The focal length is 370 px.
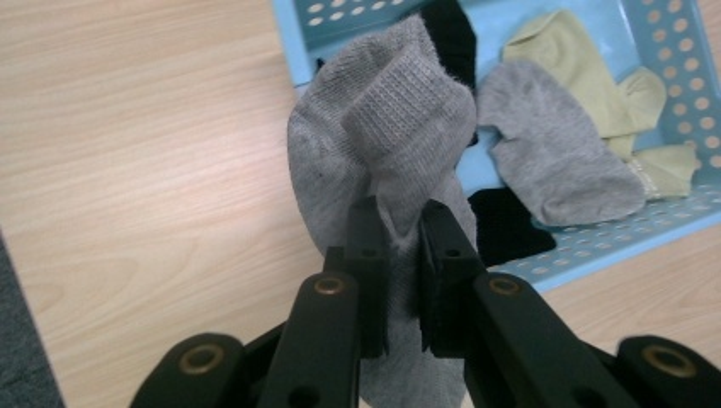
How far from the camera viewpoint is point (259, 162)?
10.26 inches

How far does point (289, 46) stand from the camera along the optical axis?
184 mm

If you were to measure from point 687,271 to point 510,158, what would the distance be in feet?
0.640

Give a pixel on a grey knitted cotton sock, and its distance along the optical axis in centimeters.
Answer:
(374, 145), 9.1 centimeters

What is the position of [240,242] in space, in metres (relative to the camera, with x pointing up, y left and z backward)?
(-0.027, 0.084, -0.259)

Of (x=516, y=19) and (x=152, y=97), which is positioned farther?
(x=516, y=19)

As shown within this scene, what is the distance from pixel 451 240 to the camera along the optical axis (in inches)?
3.36

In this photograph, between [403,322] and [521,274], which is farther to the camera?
[521,274]

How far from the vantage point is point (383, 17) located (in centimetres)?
26.3

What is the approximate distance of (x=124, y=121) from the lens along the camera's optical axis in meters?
0.248

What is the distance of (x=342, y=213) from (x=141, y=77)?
0.702 feet

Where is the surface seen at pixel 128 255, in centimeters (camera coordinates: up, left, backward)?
(-3.5, 15.8, -24.9)

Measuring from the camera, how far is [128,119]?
0.248 meters

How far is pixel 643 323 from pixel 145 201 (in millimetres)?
404

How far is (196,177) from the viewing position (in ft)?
0.836

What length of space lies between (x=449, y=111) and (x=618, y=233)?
210 mm

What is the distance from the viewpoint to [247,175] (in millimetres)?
260

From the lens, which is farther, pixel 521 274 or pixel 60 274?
pixel 60 274
